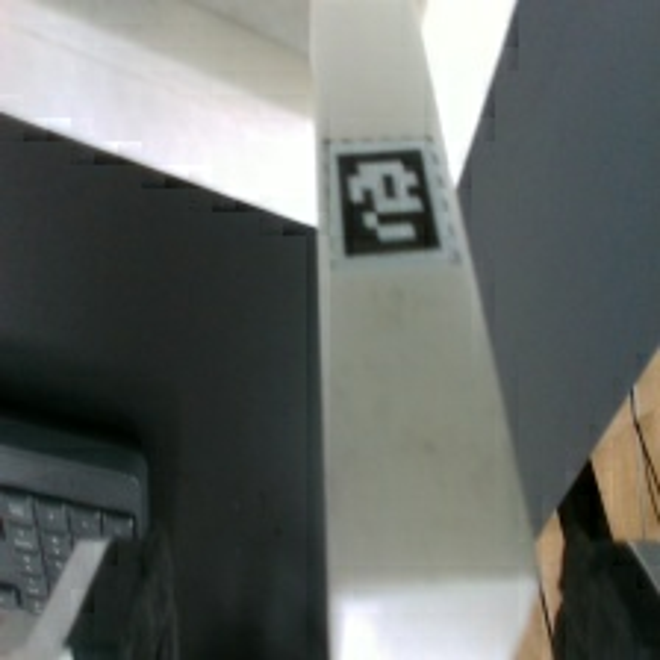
Point 13,275 appears at a camera distance of 22.5 cm.
Along the camera's viewing axis, point 481,446 is 7.6 cm out.
Point 328,290 sits 9.1 cm from the camera.
The z-distance from the camera to point 30,160 is 20.0 cm.
The distance of point 142,399 from point 13,275 is about 7.1 cm.
From the lens, point 549,346 is about 25.8 cm away.
Checking point 443,531 against point 142,399, the farther from the camera turns out to be point 142,399.
The actual distance between point 328,290 and point 30,160 is close to 17.3 cm.
